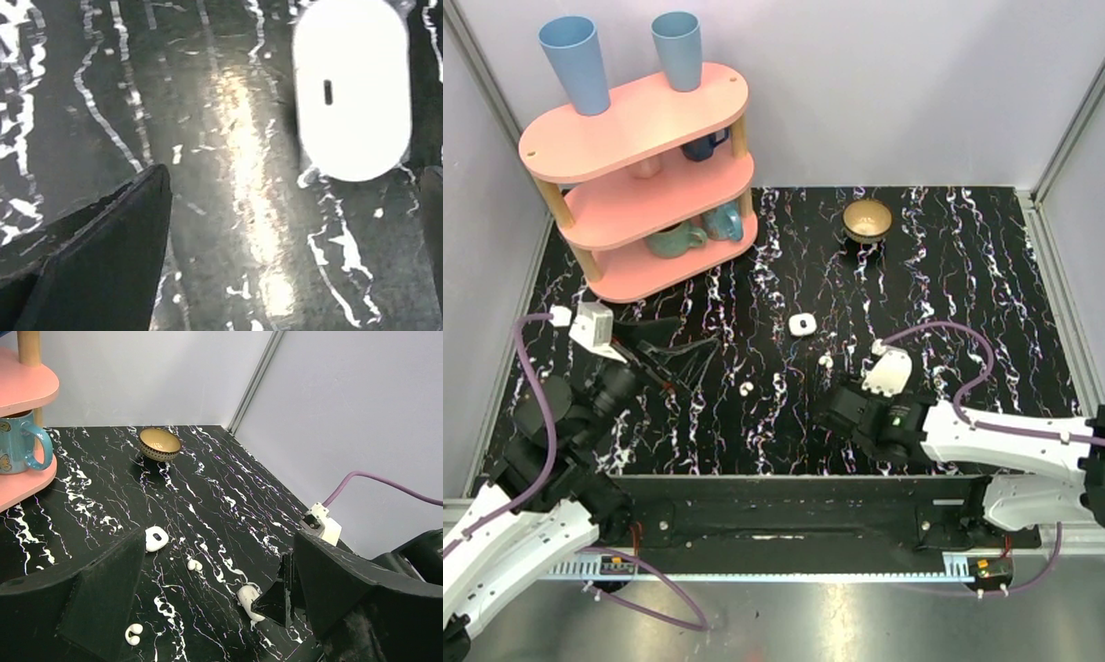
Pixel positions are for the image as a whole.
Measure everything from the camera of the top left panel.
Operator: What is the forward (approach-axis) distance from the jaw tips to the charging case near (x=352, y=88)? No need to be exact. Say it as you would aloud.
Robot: four centimetres
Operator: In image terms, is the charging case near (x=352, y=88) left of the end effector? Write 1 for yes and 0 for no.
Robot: 0
